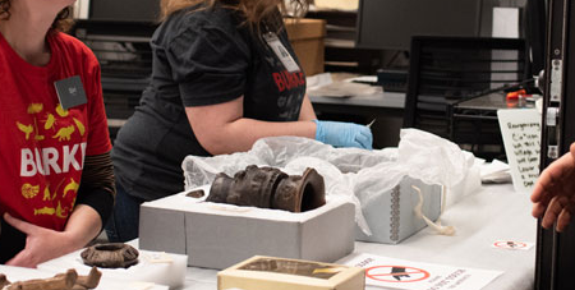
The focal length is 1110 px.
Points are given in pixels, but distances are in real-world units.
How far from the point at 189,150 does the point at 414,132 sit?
0.54 meters

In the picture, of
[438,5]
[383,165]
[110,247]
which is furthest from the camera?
[438,5]

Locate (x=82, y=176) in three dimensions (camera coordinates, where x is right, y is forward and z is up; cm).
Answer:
(-39, 218, -6)

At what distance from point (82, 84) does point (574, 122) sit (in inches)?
36.7

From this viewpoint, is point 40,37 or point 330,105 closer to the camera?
point 40,37

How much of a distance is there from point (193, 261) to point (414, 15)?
3129 millimetres

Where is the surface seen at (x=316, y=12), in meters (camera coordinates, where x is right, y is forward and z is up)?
(0.14, 5.26, 0.63)

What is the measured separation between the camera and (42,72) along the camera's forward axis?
6.60 ft

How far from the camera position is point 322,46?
5.15 metres

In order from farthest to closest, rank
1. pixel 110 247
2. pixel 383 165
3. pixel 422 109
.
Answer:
pixel 422 109
pixel 383 165
pixel 110 247

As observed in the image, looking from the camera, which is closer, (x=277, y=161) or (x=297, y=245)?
(x=297, y=245)

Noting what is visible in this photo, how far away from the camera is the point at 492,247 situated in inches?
84.0

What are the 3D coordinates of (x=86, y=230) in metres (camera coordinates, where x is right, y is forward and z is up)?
(-0.36, 2.05, -0.15)

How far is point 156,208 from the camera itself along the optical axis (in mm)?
1938

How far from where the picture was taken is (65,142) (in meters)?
2.06

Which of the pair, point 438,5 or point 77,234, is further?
point 438,5

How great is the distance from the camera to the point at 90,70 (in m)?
2.18

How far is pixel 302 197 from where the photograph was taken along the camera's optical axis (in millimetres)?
1908

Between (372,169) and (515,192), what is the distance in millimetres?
644

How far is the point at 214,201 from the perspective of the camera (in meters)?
1.98

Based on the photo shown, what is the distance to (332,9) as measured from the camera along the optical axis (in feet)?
17.1

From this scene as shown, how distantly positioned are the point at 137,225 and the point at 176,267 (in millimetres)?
1058

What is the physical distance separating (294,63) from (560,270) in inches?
45.1
